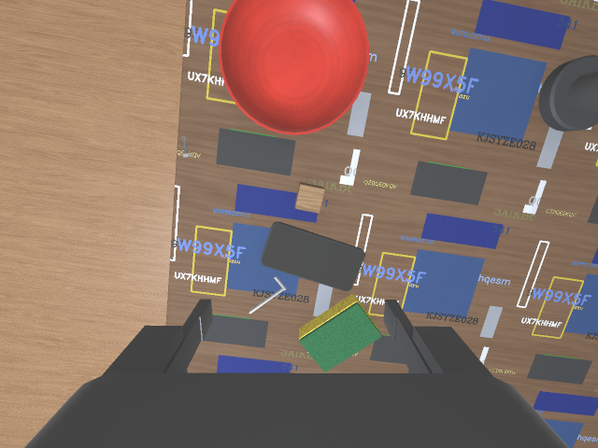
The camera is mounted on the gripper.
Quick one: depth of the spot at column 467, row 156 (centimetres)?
40.7
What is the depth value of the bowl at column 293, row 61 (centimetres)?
36.8
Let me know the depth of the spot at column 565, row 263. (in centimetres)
45.0
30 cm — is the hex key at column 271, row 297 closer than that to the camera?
no
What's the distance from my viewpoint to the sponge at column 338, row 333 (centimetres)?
42.6
